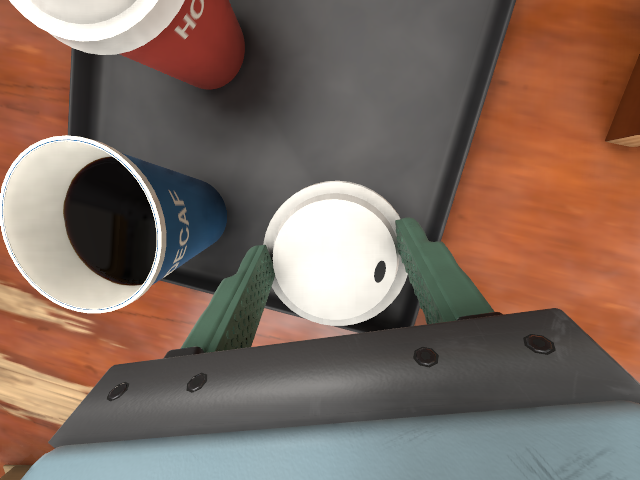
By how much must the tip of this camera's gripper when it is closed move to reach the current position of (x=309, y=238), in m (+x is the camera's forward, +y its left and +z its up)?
(-0.007, 0.012, 0.005)

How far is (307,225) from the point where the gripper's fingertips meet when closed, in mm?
20

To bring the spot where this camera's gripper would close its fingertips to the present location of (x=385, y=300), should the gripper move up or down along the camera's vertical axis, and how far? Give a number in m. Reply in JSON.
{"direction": "down", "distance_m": 0.030}

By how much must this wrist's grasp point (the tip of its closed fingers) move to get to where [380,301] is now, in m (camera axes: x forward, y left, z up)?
(0.005, -0.028, -0.031)

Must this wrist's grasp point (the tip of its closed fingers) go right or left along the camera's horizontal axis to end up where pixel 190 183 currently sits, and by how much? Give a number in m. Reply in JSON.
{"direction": "left", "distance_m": 0.086}

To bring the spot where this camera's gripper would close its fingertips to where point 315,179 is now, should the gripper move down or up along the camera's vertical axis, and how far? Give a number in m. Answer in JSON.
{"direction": "up", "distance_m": 0.048}

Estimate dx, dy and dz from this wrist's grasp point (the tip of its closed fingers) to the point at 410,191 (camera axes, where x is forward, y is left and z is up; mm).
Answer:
(40, -57, 38)

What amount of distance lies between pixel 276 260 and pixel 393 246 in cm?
6.3

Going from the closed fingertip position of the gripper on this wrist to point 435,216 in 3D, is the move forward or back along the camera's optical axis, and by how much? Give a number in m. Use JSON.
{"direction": "forward", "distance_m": 0.037}

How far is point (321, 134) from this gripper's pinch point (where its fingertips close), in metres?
0.088

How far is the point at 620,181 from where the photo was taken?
0.181m

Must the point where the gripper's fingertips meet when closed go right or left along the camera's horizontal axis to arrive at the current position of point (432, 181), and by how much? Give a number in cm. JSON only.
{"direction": "right", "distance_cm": 7.1}

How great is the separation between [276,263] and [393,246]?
0.206 ft

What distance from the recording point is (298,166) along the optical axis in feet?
0.651

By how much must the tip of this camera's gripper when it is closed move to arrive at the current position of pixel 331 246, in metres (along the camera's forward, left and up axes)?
(-0.008, 0.001, 0.001)

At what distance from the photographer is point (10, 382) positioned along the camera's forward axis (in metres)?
0.267

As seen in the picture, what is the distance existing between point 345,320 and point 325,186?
3.10 inches

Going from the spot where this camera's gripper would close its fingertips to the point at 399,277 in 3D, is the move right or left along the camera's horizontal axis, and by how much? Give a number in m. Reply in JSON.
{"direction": "right", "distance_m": 0.038}

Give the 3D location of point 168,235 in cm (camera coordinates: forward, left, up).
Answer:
(12.7, 7.0, 0.2)

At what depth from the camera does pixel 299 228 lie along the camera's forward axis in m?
0.145
